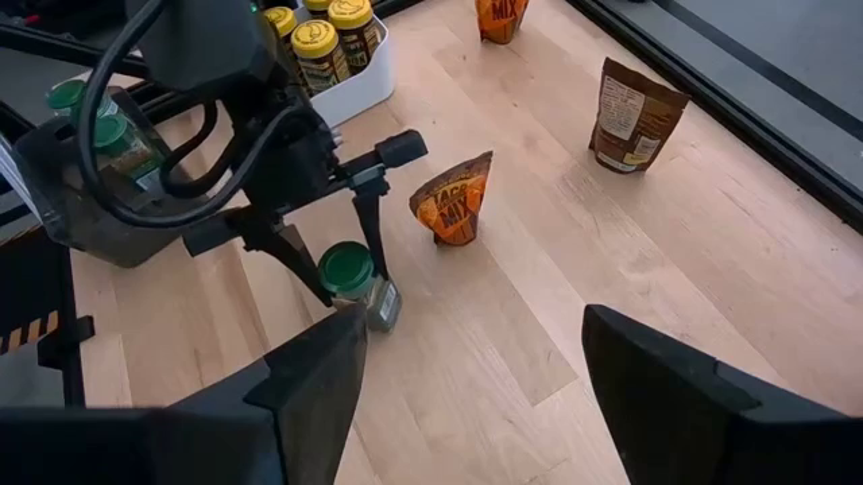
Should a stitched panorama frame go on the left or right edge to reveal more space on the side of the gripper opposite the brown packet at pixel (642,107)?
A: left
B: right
A
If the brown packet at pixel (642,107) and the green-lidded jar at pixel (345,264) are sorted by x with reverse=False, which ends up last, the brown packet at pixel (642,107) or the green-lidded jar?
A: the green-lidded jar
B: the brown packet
B
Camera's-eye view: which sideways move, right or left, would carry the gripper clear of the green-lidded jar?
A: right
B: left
A
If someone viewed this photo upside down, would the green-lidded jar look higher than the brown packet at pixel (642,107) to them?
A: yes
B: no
A
